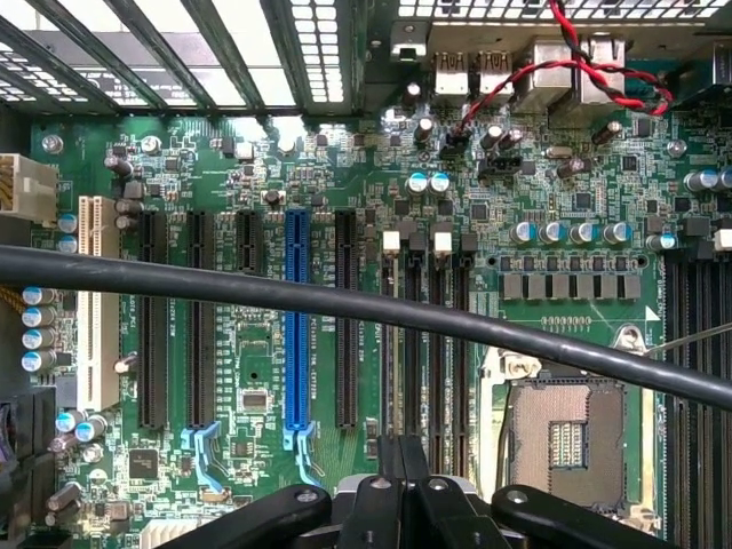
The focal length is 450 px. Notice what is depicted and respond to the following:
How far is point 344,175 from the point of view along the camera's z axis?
196 millimetres

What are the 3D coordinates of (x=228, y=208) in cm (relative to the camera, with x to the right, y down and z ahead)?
(-5.9, -3.1, 19.4)

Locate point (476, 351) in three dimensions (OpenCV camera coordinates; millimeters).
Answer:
(48, 31, 195)

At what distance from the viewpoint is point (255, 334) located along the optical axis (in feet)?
0.636

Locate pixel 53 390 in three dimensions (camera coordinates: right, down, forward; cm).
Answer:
(-13.3, 4.7, 18.9)

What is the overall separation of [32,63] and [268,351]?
13.3cm

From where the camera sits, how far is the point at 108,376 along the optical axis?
0.598 ft

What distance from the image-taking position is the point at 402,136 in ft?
0.644

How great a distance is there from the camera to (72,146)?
19.3cm

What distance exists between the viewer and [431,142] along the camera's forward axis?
0.196 meters

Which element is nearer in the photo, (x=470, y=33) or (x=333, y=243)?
(x=470, y=33)

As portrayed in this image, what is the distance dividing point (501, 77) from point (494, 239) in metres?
0.066

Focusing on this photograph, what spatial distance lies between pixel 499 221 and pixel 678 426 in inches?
4.66

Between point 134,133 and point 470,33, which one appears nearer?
point 470,33

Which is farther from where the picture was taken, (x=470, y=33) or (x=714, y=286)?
(x=714, y=286)

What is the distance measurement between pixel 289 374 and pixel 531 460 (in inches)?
4.34

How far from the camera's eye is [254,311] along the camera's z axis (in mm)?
194

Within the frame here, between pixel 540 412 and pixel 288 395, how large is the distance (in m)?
0.108

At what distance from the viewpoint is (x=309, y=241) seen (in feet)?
0.637

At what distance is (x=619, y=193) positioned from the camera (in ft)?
0.646

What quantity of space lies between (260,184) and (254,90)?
0.126 ft
